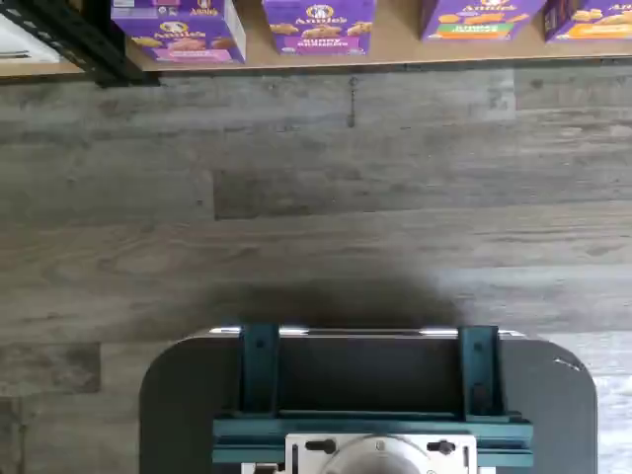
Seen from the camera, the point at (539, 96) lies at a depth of 98.4 centimetres.
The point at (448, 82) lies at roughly 98.6 centimetres from the camera.
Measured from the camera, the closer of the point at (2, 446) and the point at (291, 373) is the point at (291, 373).
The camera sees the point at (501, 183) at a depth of 98.2 centimetres.
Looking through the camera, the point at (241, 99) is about 99.5 centimetres away.
